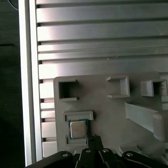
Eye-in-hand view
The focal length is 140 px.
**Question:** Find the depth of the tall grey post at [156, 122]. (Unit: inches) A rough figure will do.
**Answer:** Somewhere near 6 inches.

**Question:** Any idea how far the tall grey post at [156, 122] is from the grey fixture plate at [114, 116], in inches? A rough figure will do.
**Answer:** My estimate is 5 inches.

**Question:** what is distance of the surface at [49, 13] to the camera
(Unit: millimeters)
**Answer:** Depth: 295 millimeters.

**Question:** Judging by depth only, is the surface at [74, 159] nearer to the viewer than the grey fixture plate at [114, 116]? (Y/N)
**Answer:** Y

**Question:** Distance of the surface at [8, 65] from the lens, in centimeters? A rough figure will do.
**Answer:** Estimated at 116 centimeters.

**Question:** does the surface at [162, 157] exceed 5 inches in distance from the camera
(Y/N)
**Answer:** Y

